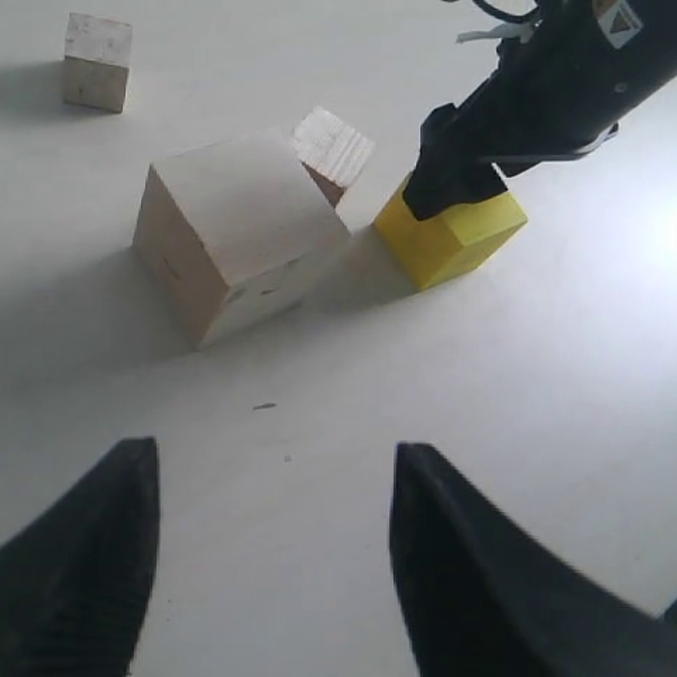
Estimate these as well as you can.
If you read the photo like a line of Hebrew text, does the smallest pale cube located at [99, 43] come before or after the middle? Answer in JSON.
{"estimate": "after"}
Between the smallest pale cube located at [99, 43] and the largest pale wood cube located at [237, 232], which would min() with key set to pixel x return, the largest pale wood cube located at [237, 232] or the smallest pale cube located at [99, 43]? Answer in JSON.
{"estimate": "the smallest pale cube"}
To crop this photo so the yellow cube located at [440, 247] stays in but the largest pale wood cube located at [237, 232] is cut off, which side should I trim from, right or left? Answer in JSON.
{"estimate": "left"}
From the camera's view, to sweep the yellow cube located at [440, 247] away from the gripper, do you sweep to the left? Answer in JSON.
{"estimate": "no"}
